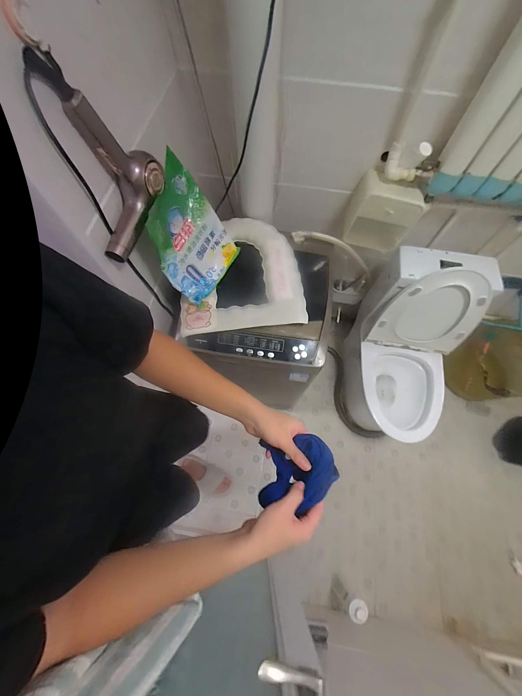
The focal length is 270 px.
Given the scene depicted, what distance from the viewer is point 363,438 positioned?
1454mm

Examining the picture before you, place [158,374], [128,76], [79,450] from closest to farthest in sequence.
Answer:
[158,374] → [79,450] → [128,76]

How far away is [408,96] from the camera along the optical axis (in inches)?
27.16

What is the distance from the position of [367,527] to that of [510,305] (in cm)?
129.4

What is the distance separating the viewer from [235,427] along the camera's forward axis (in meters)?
1.429

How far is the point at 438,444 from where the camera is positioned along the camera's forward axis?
4.759 feet

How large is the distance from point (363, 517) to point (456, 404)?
816mm

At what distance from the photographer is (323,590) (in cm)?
116.4

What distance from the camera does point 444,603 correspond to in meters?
1.175

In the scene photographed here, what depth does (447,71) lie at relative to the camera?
623mm

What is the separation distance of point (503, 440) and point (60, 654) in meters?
1.890

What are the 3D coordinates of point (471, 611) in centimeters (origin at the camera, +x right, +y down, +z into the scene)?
(91.7, 114.8, 116.9)

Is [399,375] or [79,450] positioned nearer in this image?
[79,450]

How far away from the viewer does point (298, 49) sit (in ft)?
1.963

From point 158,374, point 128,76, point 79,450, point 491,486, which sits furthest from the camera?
point 491,486

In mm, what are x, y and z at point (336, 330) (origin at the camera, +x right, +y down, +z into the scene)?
(445, -103, 1575)

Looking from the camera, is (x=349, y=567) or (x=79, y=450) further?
(x=349, y=567)

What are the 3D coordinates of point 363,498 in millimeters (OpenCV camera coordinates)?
(518, 765, 1364)

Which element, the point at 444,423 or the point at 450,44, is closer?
the point at 450,44

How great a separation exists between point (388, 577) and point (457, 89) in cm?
176.2

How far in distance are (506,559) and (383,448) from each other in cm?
68.4

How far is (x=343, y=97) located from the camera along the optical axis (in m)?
0.720

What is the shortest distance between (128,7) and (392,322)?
47.33 inches
